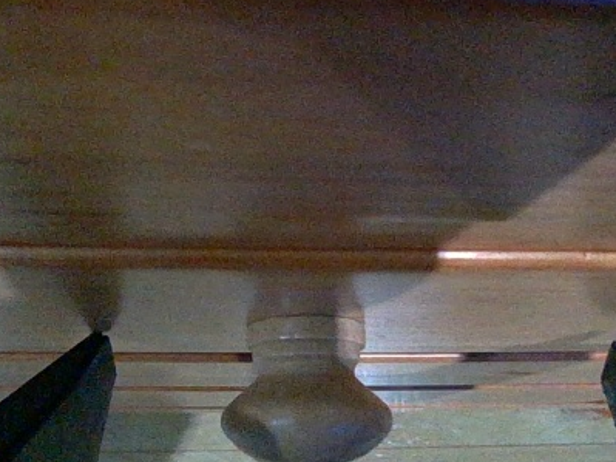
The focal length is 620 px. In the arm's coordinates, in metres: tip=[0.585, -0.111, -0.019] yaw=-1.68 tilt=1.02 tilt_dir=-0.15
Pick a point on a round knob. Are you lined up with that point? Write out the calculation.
Round knob: pixel (306, 396)
Going straight down, the gripper lands at: (356, 361)
Error right in the picture ≈ -0.008 m
Error up in the picture ≈ -0.007 m
Picture right, in the arm's axes = (cos(yaw), sin(yaw)) = (cos(-1.68), sin(-1.68)) = (-0.109, -0.994)
Picture up, in the arm's axes = (-sin(yaw), cos(yaw)) = (0.994, -0.109)
Move = error right * picture right + error up * picture up = -0.008 * (-0.109, -0.994) + (-0.007) * (0.994, -0.109) = (-0.006, 0.009) m
Goal = tip + move = (0.585, -0.111) + (-0.006, 0.009) = (0.579, -0.102) m
Distance to move = sqrt((-0.006)^2 + 0.009^2) = 0.011 m
Lined up (within 0.02 m)? 0.011 < 0.02, so yes
